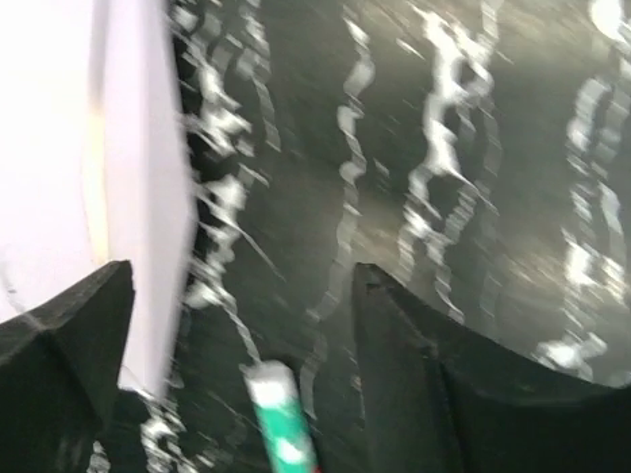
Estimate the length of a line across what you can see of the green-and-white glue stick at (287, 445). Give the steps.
True size: about 2.0 cm
Edges: (268, 451), (309, 439)
Size in pixels = sqrt((309 - 268)^2 + (451 - 439)^2) = 43 px
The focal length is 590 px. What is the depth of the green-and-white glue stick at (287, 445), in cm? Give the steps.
Distance = focal length * true size / size in pixels = 590 * 2.0 / 43 = 27.4 cm
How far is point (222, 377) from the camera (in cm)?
29.6
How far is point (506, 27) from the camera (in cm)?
22.5
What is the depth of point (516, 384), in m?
0.07
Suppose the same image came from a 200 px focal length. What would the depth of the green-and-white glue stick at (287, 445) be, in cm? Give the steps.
Distance = focal length * true size / size in pixels = 200 * 2.0 / 43 = 9.3 cm
